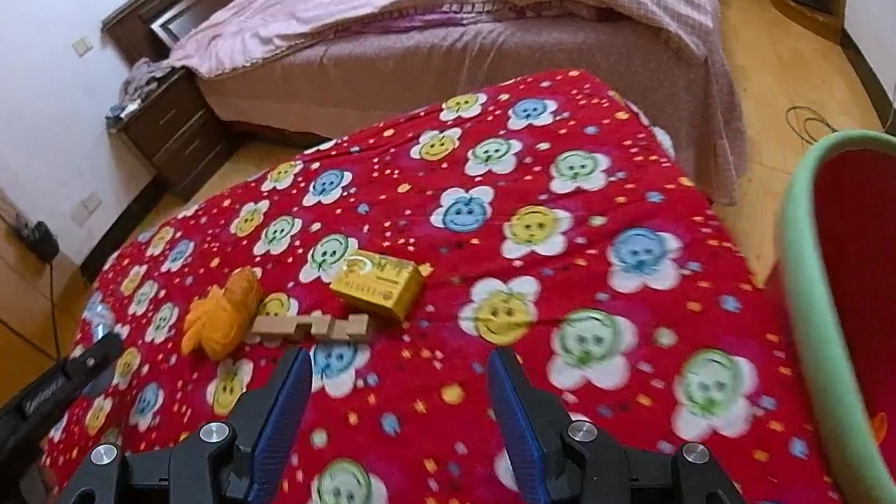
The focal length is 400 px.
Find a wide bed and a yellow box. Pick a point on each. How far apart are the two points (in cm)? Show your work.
Wide bed: pixel (477, 23), depth ~ 67.9 cm
Yellow box: pixel (377, 288), depth ~ 19.4 cm
Difference across the image ~ 48.8 cm
Depth difference = 67.9 - 19.4 = 48.5 cm
Distance = sqrt(difference across the image**2 + depth difference**2) = sqrt(48.8**2 + 48.5**2) = 68.8 cm
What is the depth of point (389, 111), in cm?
95.9
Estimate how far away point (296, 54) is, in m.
1.03
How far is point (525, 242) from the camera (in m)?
0.20
